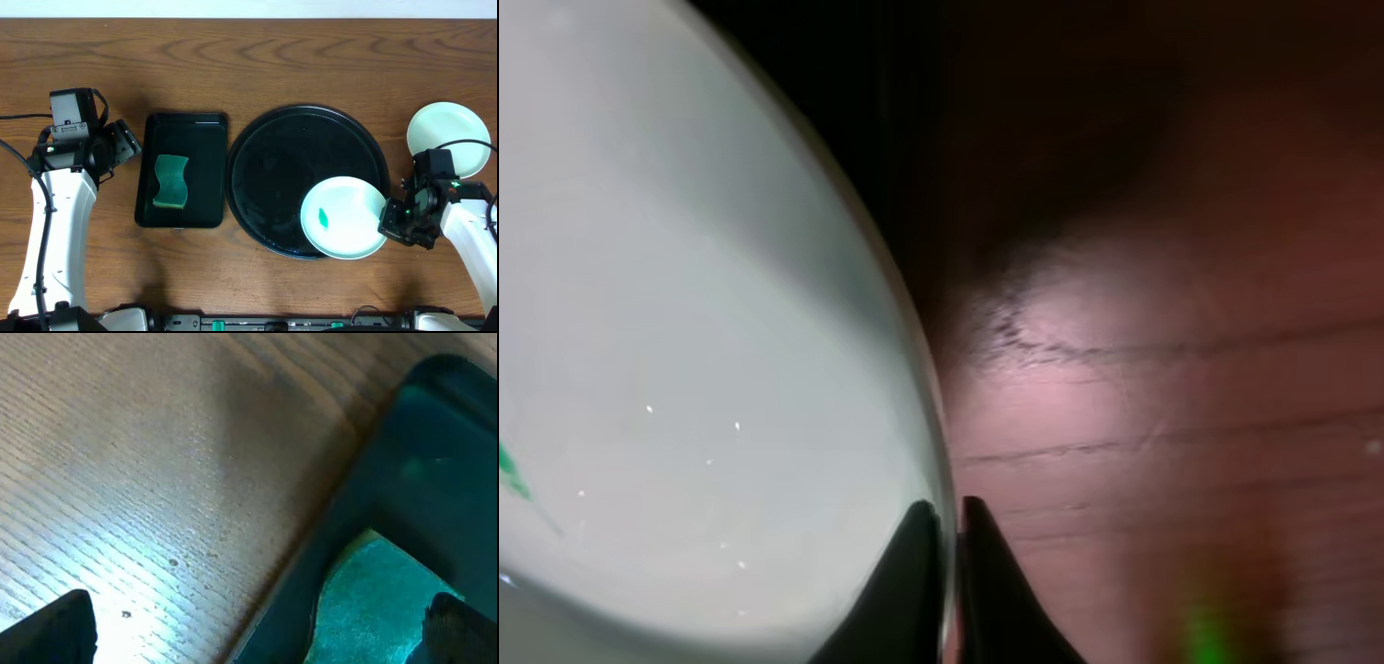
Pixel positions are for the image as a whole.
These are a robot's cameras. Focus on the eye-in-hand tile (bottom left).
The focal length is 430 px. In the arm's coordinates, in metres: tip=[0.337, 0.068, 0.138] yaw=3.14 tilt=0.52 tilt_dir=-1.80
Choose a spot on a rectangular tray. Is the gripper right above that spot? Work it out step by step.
Rectangular tray: pixel (493, 502)
Spot straight below the gripper: (224, 535)
Offset right in the picture ≈ 0.165 m
Offset up in the picture ≈ 0.019 m
Picture right, in the arm's axes = (cos(yaw), sin(yaw)) = (cos(3.14), sin(3.14)) = (-1.000, 0.002)
Picture up, in the arm's axes = (-sin(yaw), cos(yaw)) = (-0.002, -1.000)
Move = offset right * picture right + offset up * picture up = 0.165 * (-1.000, 0.002) + 0.019 * (-0.002, -1.000) = (-0.165, -0.019) m
New position = tip + move = (0.337, 0.068) + (-0.165, -0.019) = (0.172, 0.049) m
Length of the move = sqrt((-0.165)^2 + (-0.019)^2) = 0.166 m
Lined up (within 0.02 m)? 0.166 >= 0.02, so no
